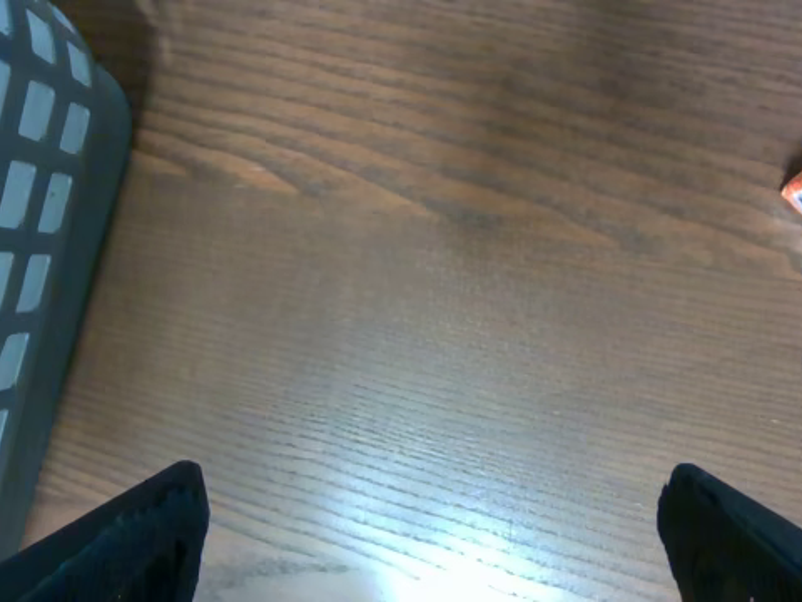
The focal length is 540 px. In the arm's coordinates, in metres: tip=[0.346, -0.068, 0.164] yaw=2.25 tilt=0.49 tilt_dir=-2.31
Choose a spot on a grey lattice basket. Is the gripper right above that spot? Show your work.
Grey lattice basket: at (9, 107)
Spot straight below the gripper: (456, 380)
Offset right in the image ≈ -0.163 m
Offset up in the image ≈ 0.107 m
Image right, in the arm's axes = (cos(yaw), sin(yaw)) = (cos(2.25), sin(2.25)) = (-0.628, 0.778)
Image up, in the arm's axes = (-sin(yaw), cos(yaw)) = (-0.778, -0.628)
Move = offset right · image right + offset up · image up = -0.163 · (-0.628, 0.778) + 0.107 · (-0.778, -0.628) = (0.019, -0.194) m
Target = tip + move = (0.346, -0.068) + (0.019, -0.194) = (0.365, -0.262) m
Length of the move = √(0.019² + (-0.194)²) = 0.195 m
Lined up (within 0.02 m)? 0.195 ≥ 0.02, so no
